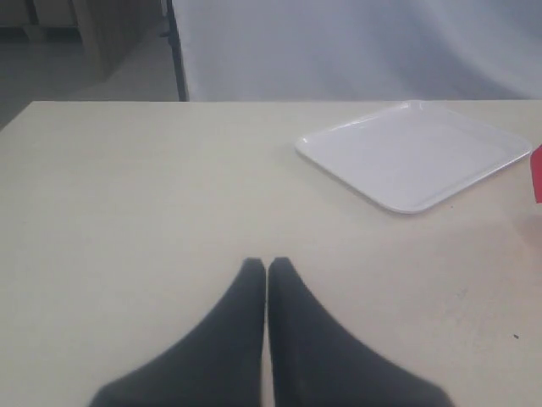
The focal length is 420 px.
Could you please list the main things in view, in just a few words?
Table, shallow tray, partly visible object, dark gripper jaws
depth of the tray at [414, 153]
It's about 52.8 centimetres away.
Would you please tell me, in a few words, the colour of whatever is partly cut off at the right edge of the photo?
Red
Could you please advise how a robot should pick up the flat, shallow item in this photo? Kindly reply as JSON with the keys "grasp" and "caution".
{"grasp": "Pinch the raised rim at an edge or corner and lift slowly", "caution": "Keep it level and avoid squeezing hard, as the rim looks thin"}
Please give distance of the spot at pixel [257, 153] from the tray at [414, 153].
I'd say 20.0 centimetres.
